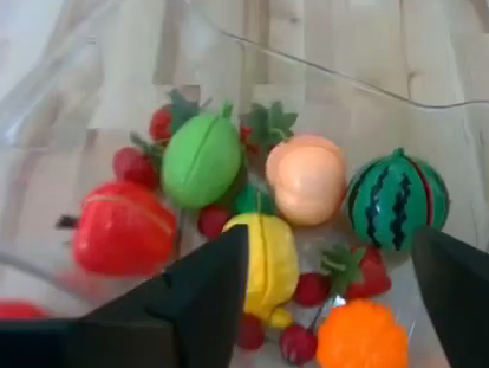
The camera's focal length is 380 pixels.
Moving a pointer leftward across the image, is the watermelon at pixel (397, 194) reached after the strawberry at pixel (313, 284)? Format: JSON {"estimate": "no"}
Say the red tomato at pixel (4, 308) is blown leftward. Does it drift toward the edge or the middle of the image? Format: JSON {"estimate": "the edge"}
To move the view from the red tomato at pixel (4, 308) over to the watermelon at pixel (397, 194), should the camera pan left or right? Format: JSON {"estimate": "right"}
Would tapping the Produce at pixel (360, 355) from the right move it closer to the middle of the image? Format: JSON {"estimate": "yes"}
